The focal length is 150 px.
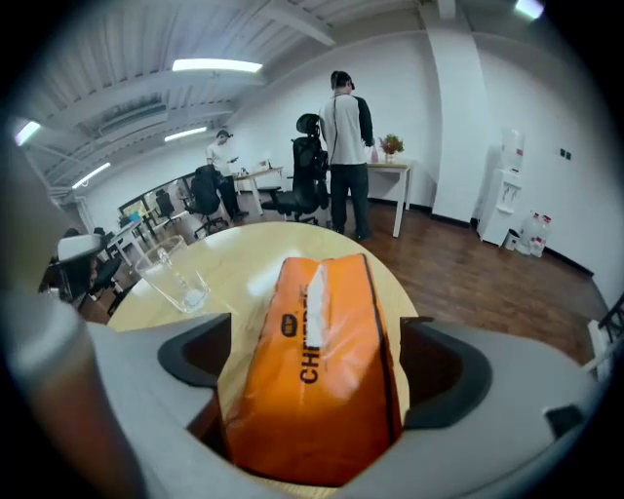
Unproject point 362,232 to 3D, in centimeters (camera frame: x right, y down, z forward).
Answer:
(49.2, -15.0, 145.7)

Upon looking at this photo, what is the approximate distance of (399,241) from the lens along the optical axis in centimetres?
139.5

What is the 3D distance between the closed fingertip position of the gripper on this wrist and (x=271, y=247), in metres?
0.22

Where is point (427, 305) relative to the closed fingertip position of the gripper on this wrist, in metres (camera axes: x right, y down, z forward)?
(0.750, 0.330, 0.681)

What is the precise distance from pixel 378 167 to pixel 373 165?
0.05 metres

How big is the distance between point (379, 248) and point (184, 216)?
5.58 m

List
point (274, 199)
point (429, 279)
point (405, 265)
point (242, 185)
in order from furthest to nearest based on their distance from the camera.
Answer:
1. point (242, 185)
2. point (274, 199)
3. point (405, 265)
4. point (429, 279)

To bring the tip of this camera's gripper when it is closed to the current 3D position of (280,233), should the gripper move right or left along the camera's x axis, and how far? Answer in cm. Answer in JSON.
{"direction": "left", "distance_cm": 7.4}

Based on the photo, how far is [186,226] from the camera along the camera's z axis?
2.93 m

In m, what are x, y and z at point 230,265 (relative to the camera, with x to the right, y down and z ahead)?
(-0.163, 0.036, 0.265)

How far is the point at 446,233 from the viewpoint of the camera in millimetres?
1386

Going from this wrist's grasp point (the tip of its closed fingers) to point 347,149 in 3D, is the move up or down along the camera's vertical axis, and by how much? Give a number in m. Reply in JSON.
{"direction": "up", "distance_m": 0.813}

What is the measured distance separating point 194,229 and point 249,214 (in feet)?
4.22

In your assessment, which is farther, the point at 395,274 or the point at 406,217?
the point at 406,217

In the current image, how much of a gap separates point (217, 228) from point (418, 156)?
11.033 feet

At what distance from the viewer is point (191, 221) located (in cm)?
319.1

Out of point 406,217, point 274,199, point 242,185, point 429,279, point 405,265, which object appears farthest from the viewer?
point 242,185

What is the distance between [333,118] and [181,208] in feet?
18.65

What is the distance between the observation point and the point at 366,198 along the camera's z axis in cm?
125.6

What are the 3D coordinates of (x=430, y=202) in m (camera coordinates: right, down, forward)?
(1.684, -0.651, 1.759)

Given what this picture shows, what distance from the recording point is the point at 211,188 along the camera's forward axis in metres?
1.82

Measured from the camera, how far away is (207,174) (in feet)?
5.58

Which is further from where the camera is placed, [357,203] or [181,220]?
[181,220]

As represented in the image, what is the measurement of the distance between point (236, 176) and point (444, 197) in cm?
331.6

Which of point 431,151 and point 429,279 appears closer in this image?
point 429,279

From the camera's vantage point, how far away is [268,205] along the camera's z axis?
1420 millimetres

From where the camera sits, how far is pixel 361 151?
1021 millimetres
